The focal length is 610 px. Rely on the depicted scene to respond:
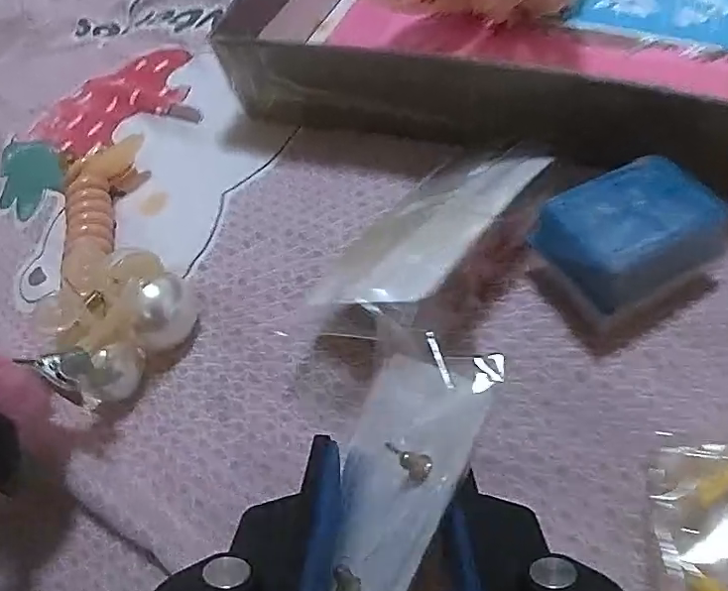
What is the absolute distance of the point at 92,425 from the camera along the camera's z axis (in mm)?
162

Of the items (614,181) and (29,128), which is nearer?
(614,181)

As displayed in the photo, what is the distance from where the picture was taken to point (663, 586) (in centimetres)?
10.6

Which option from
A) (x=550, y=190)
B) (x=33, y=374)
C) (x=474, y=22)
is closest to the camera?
(x=33, y=374)

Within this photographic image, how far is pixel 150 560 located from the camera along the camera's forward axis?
0.449ft

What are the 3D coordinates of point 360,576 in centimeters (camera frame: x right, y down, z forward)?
(-0.1, 5.1, 10.2)

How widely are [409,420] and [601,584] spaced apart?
0.051m

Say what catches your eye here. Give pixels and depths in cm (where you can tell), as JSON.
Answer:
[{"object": "box", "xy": [641, 151], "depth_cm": 15.7}, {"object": "clear bag", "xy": [403, 498]}]

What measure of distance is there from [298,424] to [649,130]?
0.400 ft

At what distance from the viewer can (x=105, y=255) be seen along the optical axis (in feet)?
0.629

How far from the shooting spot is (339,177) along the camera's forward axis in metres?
0.196

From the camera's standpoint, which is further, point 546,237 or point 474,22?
point 474,22

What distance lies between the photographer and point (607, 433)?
0.128 m

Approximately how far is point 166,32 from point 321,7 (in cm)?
9.4

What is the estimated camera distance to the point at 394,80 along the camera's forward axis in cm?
17.8

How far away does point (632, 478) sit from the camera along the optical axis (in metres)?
0.121

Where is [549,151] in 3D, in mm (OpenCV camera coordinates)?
(53, -41, 164)

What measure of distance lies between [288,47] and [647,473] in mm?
161
